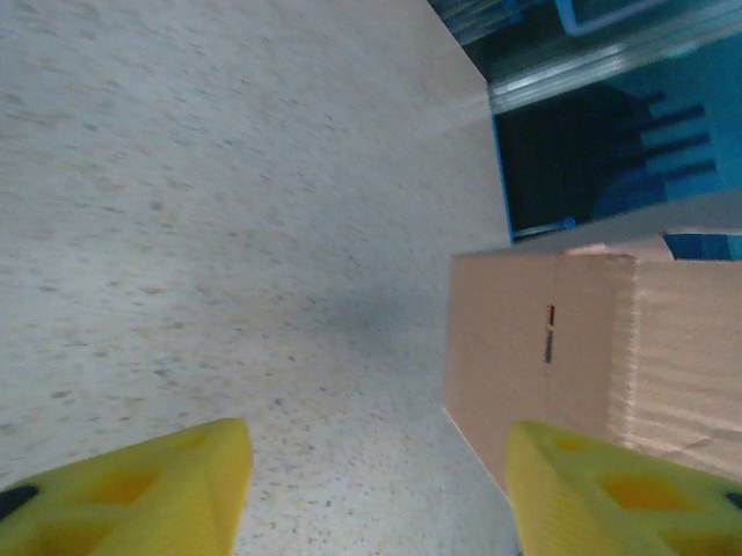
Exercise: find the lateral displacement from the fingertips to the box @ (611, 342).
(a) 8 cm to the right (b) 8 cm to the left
(a)
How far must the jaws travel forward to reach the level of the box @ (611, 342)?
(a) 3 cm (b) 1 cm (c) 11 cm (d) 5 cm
(d)
